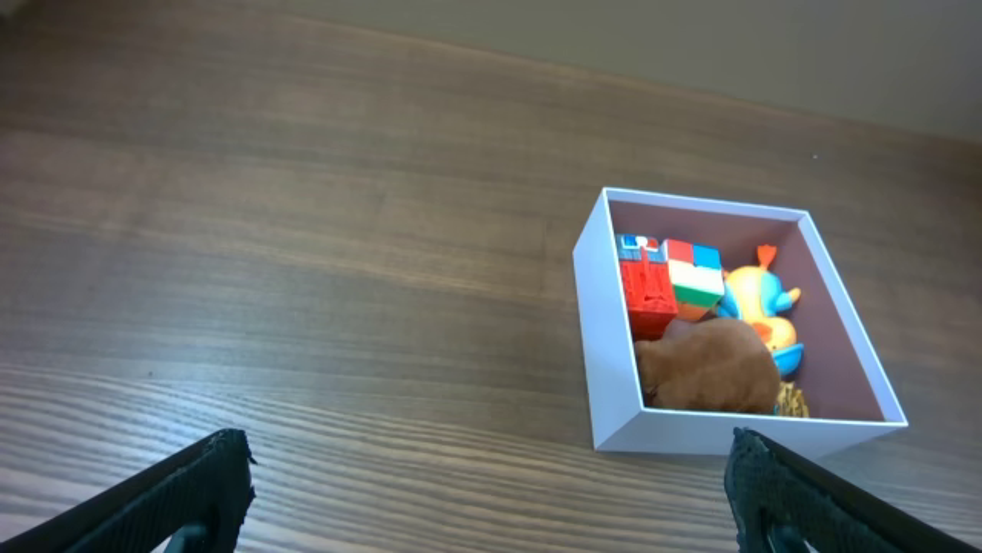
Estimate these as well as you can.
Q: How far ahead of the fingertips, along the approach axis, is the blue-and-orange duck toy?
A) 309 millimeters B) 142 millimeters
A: A
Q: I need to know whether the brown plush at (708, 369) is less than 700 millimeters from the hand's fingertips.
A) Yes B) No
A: A
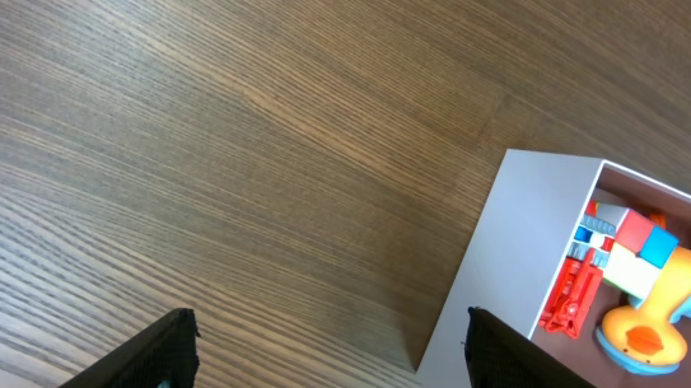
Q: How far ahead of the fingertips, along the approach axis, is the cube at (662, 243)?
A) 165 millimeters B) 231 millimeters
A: A
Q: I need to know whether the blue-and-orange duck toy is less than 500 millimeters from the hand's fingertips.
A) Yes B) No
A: A
